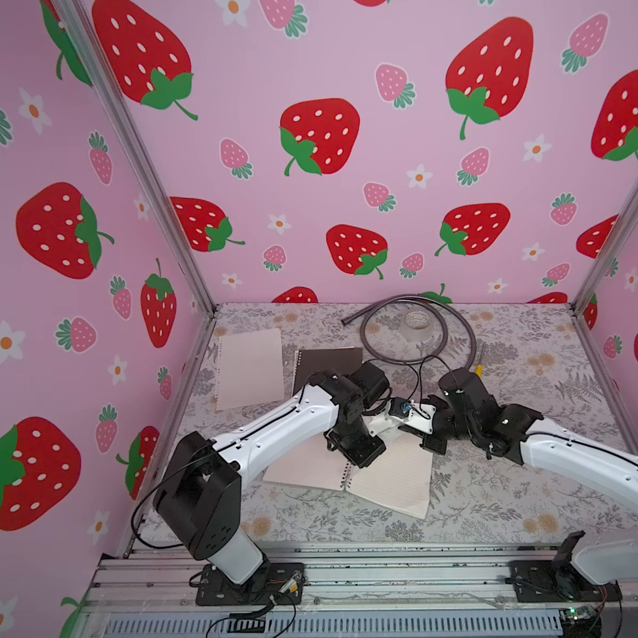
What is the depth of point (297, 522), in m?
0.834
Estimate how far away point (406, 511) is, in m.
0.815
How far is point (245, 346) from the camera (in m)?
1.140
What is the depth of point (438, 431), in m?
0.702
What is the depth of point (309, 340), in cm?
115.6
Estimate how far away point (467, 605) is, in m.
0.735
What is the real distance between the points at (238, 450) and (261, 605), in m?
0.444
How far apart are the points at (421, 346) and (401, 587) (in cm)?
60.7
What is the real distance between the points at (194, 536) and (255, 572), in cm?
25.5
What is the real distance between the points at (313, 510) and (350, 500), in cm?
8.2
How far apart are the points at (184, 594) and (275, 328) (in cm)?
68.9
